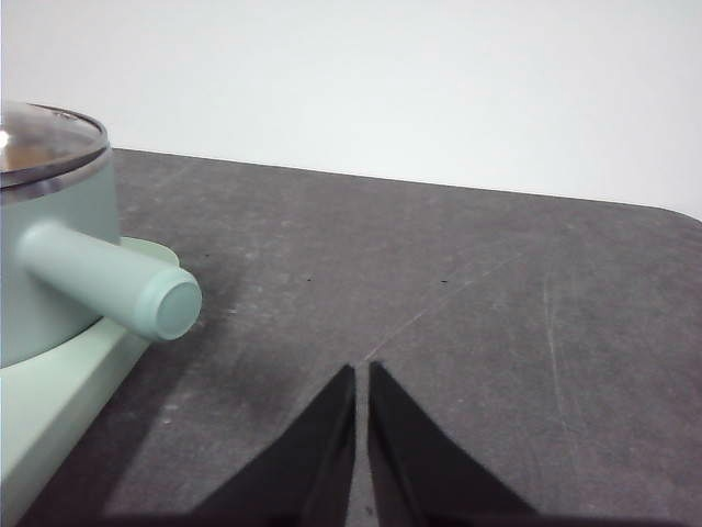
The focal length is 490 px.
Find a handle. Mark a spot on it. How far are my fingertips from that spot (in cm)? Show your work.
Where the fingertips would meet: pixel (363, 380), depth ≈ 12.3 cm
Handle: pixel (110, 282), depth ≈ 19.9 cm
Forward = object depth - fingertip depth = 19.9 - 12.3 = 7.6 cm
Right of the fingertips ≈ -10.1 cm
Down from the fingertips ≈ -2.1 cm
Straight-line distance = sqrt(forward^2 + right^2 + down^2) = sqrt(7.6^2 + (-10.1)^2 + (-2.1)^2) = 12.8 cm
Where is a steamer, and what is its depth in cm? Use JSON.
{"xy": [48, 240], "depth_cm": 22.2}
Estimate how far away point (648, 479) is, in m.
0.287
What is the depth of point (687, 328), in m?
0.438
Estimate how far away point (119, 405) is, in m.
0.296
